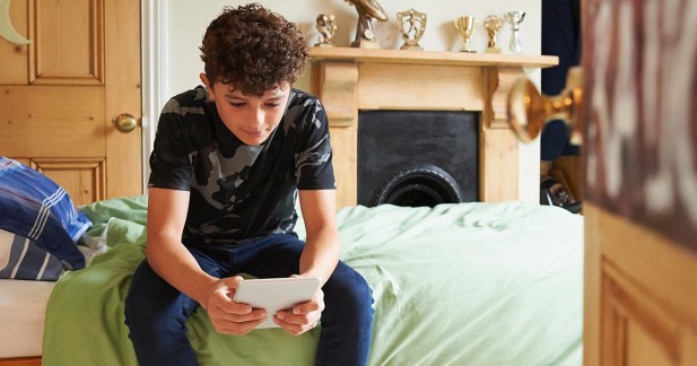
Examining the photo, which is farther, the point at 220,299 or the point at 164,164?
the point at 164,164

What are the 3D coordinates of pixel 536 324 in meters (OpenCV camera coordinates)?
(0.35, 0.26, 1.40)

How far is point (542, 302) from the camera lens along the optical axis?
1437 millimetres

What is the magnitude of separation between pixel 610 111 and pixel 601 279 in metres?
0.08

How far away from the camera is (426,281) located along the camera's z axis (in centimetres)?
143

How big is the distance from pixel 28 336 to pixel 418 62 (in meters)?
2.24

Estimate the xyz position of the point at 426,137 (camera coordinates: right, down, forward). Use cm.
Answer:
(35, -20, 337)

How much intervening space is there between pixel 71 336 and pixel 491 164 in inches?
96.5

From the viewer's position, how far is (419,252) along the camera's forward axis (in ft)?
5.29

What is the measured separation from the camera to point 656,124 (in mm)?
252

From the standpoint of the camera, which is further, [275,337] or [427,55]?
[427,55]

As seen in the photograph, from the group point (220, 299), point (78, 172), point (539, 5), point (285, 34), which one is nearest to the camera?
point (220, 299)

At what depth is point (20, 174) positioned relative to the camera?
1.69 metres

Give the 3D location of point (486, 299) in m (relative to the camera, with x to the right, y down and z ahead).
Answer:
(0.26, 0.22, 1.42)

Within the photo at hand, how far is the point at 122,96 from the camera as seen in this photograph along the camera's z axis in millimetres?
2951

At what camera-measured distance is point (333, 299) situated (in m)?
1.23

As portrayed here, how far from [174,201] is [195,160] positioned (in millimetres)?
105

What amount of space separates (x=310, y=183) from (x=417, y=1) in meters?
2.13

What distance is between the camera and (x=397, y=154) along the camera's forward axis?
3.33 metres

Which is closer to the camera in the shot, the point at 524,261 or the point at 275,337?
the point at 275,337

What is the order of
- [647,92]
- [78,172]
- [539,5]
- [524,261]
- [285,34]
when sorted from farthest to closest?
[539,5] > [78,172] > [524,261] > [285,34] > [647,92]

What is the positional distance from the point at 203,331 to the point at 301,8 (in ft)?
7.10

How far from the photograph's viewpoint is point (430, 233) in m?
1.94
